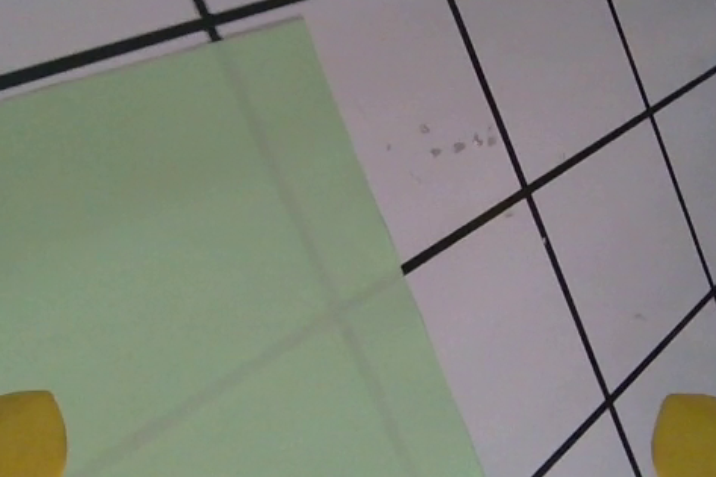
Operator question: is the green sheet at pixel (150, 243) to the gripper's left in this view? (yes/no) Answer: Yes.
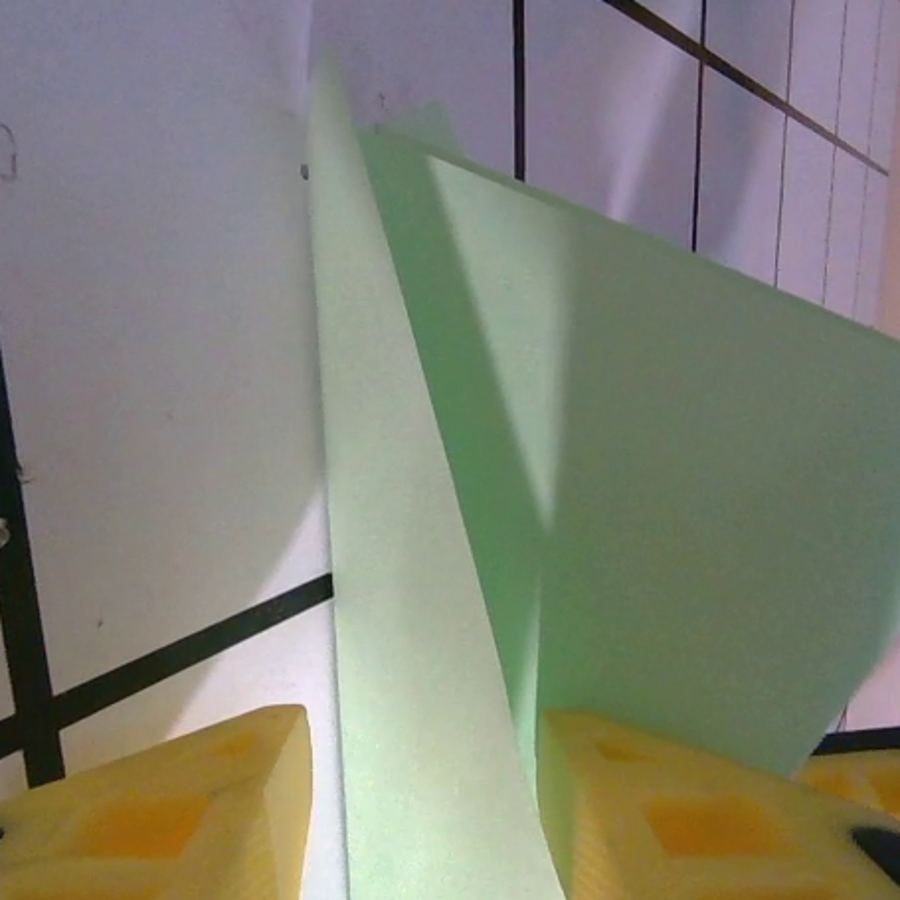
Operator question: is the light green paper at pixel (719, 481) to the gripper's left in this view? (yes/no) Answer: No.
